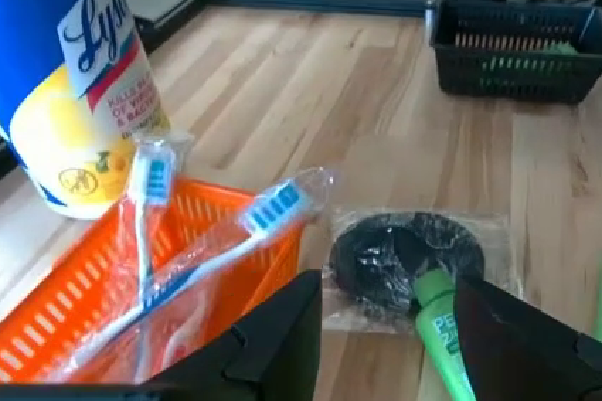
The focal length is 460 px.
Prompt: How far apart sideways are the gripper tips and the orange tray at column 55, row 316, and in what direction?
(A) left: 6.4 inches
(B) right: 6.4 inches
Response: A

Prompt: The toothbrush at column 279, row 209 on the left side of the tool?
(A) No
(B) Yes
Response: B

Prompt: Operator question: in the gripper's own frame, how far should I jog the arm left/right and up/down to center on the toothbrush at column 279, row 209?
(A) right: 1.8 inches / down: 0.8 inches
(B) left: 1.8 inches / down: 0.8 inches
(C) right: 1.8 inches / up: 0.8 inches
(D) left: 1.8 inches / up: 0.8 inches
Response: B

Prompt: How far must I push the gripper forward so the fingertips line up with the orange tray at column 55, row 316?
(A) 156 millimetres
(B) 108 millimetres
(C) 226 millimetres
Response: B

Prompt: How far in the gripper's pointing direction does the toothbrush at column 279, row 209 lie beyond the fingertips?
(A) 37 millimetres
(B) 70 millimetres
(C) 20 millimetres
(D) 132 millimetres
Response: D

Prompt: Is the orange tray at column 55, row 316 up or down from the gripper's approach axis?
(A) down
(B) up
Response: A

